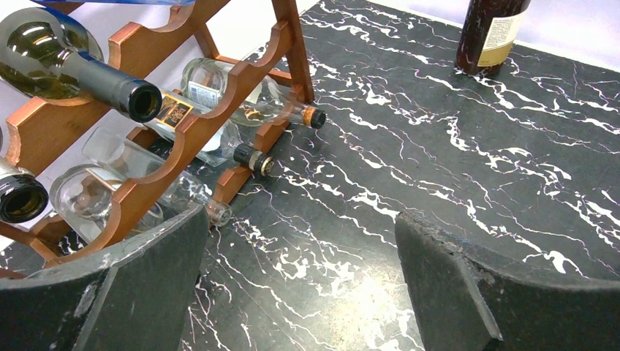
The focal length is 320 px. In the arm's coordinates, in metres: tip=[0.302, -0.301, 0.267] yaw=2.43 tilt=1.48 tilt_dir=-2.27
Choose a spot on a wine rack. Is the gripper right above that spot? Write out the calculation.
Wine rack: pixel (48, 123)
Going straight down, the gripper lands at: (336, 320)
Offset right in the picture: about -0.187 m
Offset up in the picture: about 0.092 m
Picture right, in the arm's axes = (cos(yaw), sin(yaw)) = (cos(2.43), sin(2.43)) = (-0.757, 0.653)
Picture up, in the arm's axes = (-sin(yaw), cos(yaw)) = (-0.653, -0.757)
Move = offset right * picture right + offset up * picture up = -0.187 * (-0.757, 0.653) + 0.092 * (-0.653, -0.757) = (0.081, -0.192) m
New position = tip + move = (0.302, -0.301) + (0.081, -0.192) = (0.383, -0.493) m
Distance to move = sqrt(0.081^2 + (-0.192)^2) = 0.208 m
Lined up (within 0.02 m)? 0.208 >= 0.02, so no
